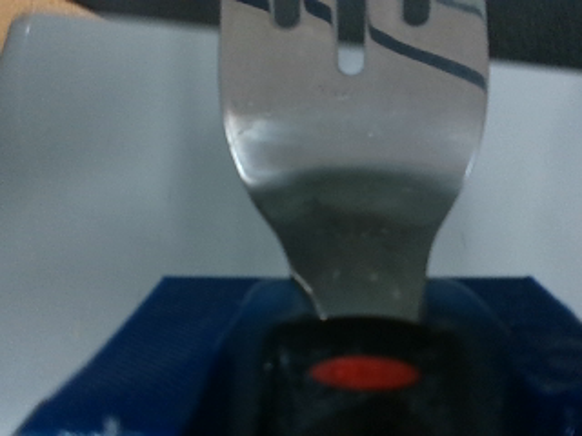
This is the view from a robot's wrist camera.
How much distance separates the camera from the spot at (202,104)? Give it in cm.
Approximately 16.4 cm
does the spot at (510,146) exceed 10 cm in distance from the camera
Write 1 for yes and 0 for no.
1
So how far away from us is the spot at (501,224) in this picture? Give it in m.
Approximately 0.157 m
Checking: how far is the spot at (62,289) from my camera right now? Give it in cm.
Approximately 13.5 cm
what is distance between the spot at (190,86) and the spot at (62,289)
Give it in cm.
Approximately 6.9 cm
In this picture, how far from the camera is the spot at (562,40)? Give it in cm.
Approximately 33.4 cm
